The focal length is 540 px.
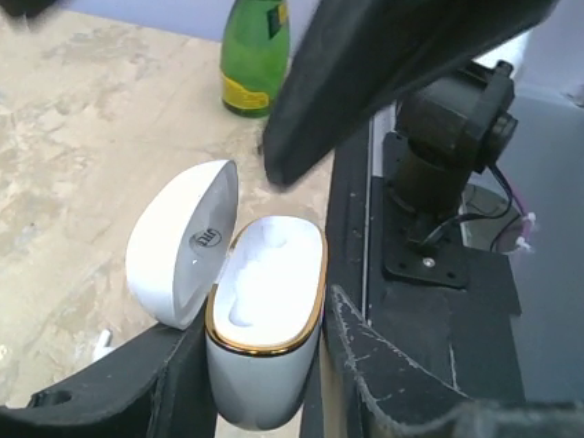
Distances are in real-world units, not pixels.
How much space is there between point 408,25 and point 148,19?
0.69 meters

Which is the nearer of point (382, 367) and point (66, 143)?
point (382, 367)

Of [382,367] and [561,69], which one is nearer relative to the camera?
[382,367]

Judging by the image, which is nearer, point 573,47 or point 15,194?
point 15,194

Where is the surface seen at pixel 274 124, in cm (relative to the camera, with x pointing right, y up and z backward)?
(-0.3, 1.6, -9.3)

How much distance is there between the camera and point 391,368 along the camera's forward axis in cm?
8.8

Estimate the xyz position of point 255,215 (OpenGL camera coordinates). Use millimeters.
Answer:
(-31, 3, -464)

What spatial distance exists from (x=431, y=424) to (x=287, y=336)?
0.07 metres

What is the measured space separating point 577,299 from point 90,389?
45.5cm

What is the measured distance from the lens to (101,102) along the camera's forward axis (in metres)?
0.55

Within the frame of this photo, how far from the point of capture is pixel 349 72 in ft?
0.30

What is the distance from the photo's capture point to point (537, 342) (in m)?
0.40

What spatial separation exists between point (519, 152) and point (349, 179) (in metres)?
0.21

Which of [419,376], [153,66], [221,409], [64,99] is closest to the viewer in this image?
[419,376]

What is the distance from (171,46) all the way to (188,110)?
0.14m

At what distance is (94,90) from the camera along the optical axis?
1.834ft

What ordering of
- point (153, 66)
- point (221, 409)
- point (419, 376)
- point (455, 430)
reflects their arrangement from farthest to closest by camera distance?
point (153, 66) → point (221, 409) → point (419, 376) → point (455, 430)

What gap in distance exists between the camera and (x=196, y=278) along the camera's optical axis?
109 millimetres

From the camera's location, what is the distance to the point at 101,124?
519mm

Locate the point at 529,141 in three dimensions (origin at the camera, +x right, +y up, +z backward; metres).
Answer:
(0.273, 0.090, -0.609)

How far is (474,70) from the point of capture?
15.15 inches

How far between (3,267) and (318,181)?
0.899ft

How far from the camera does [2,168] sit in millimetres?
455
